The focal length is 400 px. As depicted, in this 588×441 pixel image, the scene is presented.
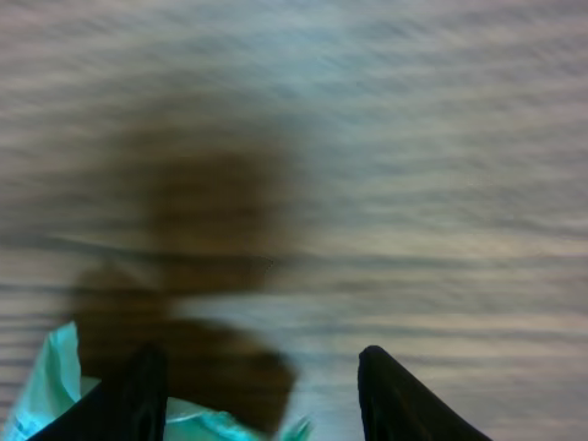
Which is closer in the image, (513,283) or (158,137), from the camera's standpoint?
(158,137)

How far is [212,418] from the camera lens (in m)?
0.114

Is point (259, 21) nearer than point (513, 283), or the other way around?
point (259, 21)

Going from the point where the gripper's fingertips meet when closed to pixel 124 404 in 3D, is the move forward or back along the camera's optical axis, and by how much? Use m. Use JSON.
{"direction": "back", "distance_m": 0.028}

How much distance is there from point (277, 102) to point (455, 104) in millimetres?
50

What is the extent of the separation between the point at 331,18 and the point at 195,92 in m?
0.041

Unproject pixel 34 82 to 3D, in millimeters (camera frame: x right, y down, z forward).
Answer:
(-66, -35, 97)

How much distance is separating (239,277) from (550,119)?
0.101m

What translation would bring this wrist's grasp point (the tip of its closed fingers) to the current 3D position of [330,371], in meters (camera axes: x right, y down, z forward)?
(0.016, 0.012, 0.027)

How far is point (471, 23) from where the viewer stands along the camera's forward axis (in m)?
0.110

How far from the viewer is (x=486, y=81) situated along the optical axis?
114 mm

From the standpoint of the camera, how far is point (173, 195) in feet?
0.349

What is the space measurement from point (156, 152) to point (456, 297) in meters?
0.097

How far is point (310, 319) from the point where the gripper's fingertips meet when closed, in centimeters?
2.5

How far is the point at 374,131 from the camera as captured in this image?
111 mm

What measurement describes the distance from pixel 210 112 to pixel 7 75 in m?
0.051

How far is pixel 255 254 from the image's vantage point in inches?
4.42

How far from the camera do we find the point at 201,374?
116 mm

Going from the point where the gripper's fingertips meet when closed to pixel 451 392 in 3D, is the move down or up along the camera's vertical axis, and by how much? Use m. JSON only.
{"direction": "down", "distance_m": 0.021}

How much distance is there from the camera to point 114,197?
10.4 cm

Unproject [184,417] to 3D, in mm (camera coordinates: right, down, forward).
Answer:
(-31, 56, 111)

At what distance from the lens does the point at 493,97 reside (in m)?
0.115

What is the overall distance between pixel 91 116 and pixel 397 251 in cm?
9.2

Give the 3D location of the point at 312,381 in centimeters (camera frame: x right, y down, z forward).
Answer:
(0.6, 4.9, 12.1)
